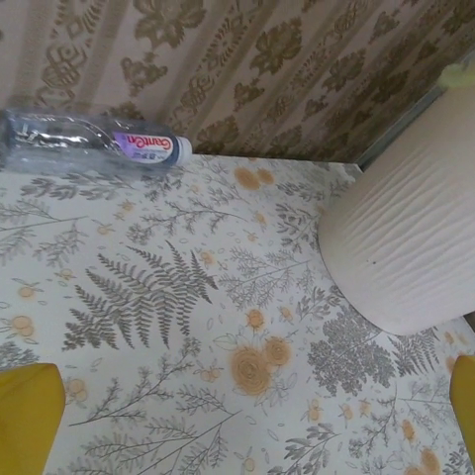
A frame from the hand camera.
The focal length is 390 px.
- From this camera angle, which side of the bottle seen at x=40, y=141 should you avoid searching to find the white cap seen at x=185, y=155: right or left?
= left
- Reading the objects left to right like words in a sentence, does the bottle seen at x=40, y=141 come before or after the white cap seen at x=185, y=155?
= before
